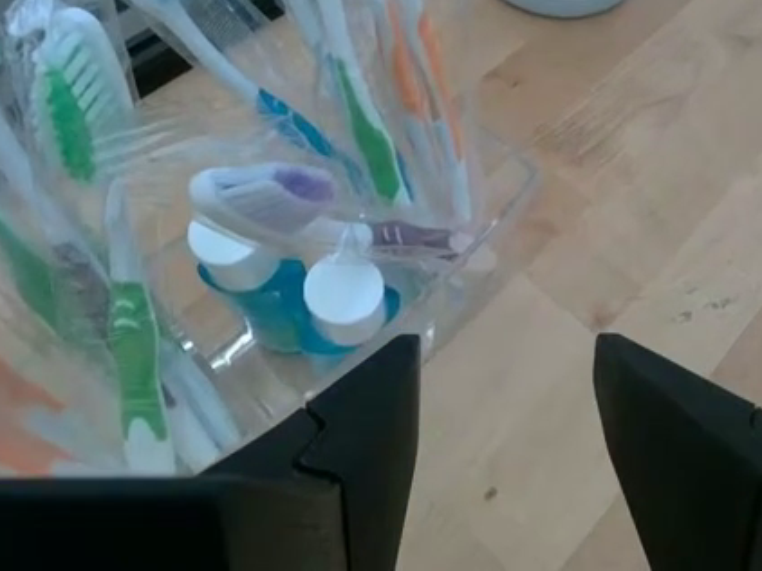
(1) I want to know the distance between the gripper fingertips and the toothbrush at (134, 338).
A. 6 centimeters
B. 10 centimeters
C. 2 centimeters
D. 4 centimeters
Solution: B
